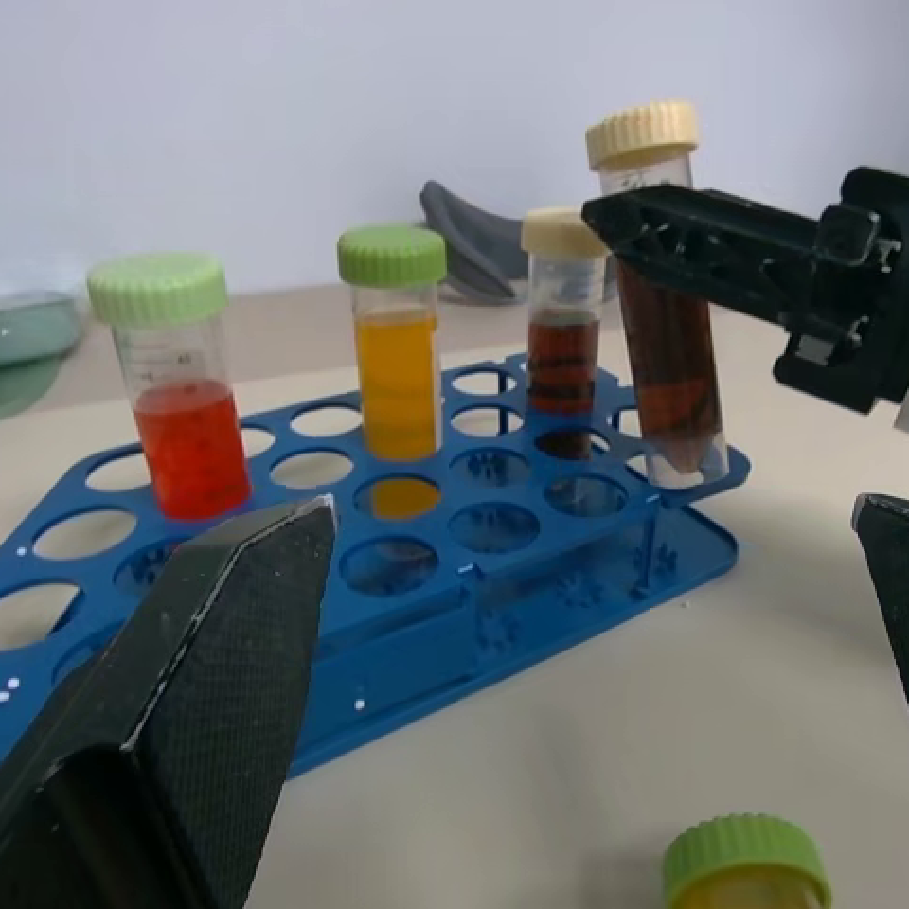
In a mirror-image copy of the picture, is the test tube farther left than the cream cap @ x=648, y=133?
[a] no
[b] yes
a

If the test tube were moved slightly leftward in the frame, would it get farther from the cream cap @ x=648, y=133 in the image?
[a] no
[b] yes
b

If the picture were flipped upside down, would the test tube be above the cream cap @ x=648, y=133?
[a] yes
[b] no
a

